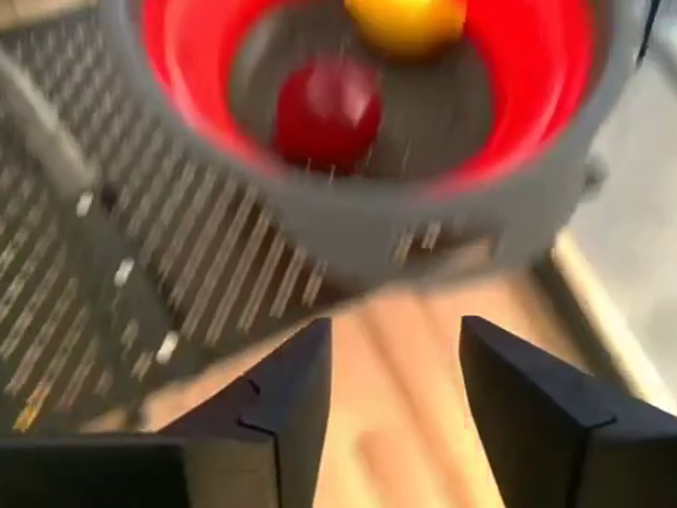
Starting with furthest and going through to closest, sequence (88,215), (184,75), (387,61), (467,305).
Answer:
(467,305), (387,61), (88,215), (184,75)

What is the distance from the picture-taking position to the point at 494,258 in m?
0.142

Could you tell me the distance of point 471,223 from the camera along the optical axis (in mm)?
139

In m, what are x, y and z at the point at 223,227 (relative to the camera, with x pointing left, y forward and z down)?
(0.054, 0.219, -0.012)

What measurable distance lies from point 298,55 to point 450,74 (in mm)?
81

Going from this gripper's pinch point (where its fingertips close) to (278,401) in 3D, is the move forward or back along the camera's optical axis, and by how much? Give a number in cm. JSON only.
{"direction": "back", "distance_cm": 4.3}

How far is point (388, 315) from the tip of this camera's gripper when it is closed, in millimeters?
242

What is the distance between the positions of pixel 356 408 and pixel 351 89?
0.718 ft

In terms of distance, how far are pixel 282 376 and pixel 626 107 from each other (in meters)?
1.762

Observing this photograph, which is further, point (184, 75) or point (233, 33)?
point (233, 33)

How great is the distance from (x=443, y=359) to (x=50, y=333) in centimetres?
24.8

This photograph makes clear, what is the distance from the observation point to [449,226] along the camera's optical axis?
0.457 ft

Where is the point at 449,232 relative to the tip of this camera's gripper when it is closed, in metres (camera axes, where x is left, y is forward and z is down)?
(-0.019, 0.032, -0.026)

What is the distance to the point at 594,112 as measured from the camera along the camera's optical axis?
0.152 m

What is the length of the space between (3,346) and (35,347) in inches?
0.53

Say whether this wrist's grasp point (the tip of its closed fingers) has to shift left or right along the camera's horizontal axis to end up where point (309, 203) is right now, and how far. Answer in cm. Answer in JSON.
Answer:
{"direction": "left", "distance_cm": 2.4}

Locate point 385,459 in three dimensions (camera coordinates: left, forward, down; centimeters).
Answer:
(-3.3, 31.6, 14.2)

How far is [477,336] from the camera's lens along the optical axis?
91 mm

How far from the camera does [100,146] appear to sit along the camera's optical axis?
0.231 m

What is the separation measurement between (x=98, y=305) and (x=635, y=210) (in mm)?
1541

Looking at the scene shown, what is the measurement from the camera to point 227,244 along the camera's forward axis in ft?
0.711

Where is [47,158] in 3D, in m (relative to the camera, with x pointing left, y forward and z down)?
(0.140, 0.227, -0.046)

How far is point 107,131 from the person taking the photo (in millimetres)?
233

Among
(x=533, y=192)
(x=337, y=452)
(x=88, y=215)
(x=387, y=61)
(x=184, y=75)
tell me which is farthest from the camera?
(x=337, y=452)

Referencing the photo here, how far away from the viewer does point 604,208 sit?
1.358 meters

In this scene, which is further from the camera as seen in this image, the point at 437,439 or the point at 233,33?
the point at 437,439

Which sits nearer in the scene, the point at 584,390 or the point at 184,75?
the point at 584,390
